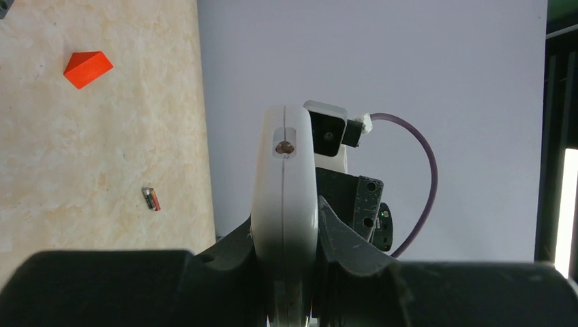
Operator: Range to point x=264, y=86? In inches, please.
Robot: In this image, the depth of point x=264, y=86 is roughly 33 in.
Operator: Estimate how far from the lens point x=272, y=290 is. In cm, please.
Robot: Relative to the camera, point x=272, y=290 sits at a depth of 9 cm.
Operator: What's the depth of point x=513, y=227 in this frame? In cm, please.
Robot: Point x=513, y=227 has a depth from the camera of 87 cm.
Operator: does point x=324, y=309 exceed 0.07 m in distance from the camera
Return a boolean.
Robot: True
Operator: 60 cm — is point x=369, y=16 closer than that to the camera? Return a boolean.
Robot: False
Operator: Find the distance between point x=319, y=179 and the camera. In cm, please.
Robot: Measured from the camera, point x=319, y=179 is 26 cm away.
